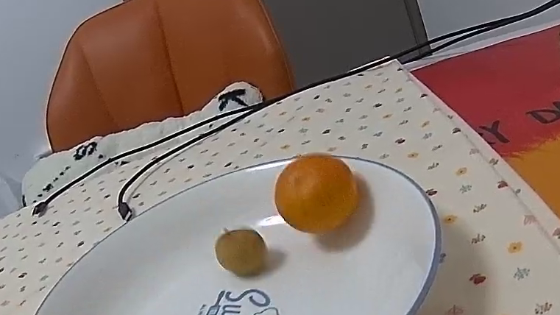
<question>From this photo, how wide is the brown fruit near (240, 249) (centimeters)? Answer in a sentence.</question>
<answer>The real-world width of the brown fruit near (240, 249) is close to 2.8 cm.</answer>
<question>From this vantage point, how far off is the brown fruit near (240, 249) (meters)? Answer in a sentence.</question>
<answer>The depth of the brown fruit near (240, 249) is 0.292 m.</answer>
